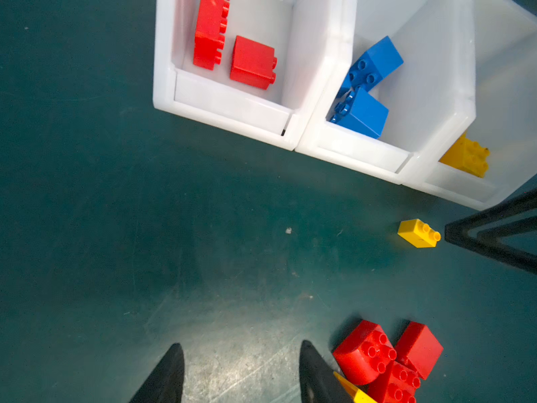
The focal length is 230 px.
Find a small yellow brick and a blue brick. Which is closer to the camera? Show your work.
Small yellow brick: at (355, 389), depth ~ 18.5 cm
Blue brick: at (360, 114), depth ~ 20.8 cm
Comparison: 18.5 < 20.8
Closer: small yellow brick
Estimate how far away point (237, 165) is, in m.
0.210
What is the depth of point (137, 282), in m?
0.177
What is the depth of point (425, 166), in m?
0.207
